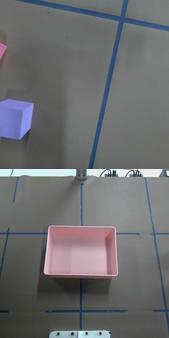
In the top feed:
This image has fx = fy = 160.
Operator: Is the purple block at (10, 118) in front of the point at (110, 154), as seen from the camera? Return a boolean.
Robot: true
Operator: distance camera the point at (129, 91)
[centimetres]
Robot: 36.5 cm.
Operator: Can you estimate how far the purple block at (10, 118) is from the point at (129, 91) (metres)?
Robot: They're about 0.253 m apart.
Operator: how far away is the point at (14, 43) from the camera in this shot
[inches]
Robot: About 14.2 in.
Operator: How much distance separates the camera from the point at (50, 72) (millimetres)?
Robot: It's 366 mm away.
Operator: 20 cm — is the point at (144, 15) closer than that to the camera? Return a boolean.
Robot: false
